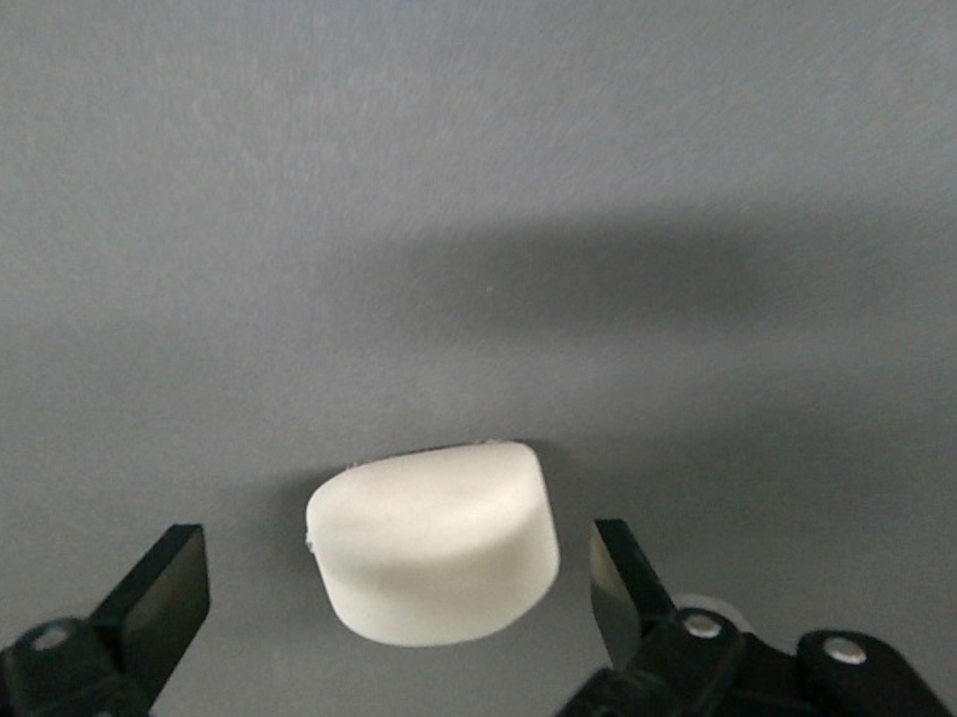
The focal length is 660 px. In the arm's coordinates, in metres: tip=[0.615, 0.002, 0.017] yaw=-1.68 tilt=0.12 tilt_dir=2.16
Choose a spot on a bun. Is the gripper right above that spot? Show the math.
Bun: pixel (435, 542)
Going straight down, the gripper lands at: (401, 565)
Offset right in the image ≈ 0.009 m
Offset up in the image ≈ 0.008 m
Image right, in the arm's axes = (cos(yaw), sin(yaw)) = (cos(-1.68), sin(-1.68)) = (-0.109, -0.994)
Image up, in the arm's axes = (-sin(yaw), cos(yaw)) = (0.994, -0.109)
Move = offset right * image right + offset up * image up = 0.009 * (-0.109, -0.994) + 0.008 * (0.994, -0.109) = (0.007, -0.010) m
Goal = tip + move = (0.615, 0.002) + (0.007, -0.010) = (0.622, -0.008) m
Length of the move = sqrt(0.007^2 + (-0.010)^2) = 0.012 m
Lined up (within 0.02 m)? 0.012 < 0.02, so yes
